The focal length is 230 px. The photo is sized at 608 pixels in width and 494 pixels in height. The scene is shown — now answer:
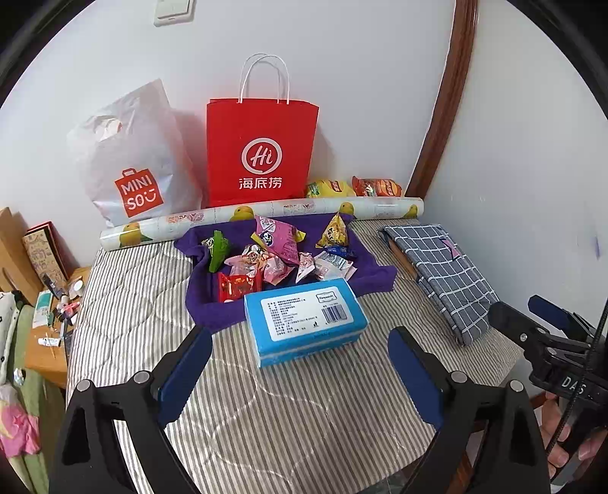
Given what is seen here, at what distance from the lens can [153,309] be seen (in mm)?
327

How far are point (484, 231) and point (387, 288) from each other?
0.432 m

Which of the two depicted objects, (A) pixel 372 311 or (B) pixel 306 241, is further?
(B) pixel 306 241

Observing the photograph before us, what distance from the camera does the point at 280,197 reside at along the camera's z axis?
0.528 m

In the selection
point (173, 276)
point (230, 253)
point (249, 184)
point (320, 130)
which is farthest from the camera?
point (320, 130)

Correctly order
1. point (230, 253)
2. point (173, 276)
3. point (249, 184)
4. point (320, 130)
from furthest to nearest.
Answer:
1. point (320, 130)
2. point (249, 184)
3. point (230, 253)
4. point (173, 276)

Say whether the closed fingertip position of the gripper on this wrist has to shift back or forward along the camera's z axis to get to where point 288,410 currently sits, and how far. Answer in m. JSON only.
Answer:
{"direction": "forward", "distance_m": 0.125}

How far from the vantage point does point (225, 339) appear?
317mm

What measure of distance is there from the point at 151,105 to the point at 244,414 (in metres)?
0.491

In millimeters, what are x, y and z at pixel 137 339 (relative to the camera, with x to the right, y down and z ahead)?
(-249, 117, 283)

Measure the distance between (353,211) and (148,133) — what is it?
1.586 feet

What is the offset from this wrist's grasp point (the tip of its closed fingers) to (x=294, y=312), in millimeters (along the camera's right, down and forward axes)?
(-7, 29, 169)

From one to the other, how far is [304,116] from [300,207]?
202 millimetres

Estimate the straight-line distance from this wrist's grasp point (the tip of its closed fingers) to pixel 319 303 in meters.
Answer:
0.188

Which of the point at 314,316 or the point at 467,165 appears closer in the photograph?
the point at 314,316

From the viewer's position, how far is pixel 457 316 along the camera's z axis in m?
0.364

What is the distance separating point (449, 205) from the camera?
658 millimetres

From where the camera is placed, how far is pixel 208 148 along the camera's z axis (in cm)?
39.4

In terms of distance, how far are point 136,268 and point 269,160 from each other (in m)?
0.350

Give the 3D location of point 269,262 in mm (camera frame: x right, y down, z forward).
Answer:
(-49, -2, 376)

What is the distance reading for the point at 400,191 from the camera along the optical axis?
680mm

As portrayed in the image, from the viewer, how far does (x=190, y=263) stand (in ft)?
1.356

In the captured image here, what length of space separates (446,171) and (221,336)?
0.809m

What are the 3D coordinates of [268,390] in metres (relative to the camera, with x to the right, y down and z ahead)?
(-0.042, 0.165, 0.272)

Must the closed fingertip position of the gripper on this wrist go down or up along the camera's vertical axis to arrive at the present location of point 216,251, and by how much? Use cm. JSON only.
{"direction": "up", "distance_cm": 5.6}

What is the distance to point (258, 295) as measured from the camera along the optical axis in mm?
311

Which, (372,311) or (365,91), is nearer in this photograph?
(372,311)
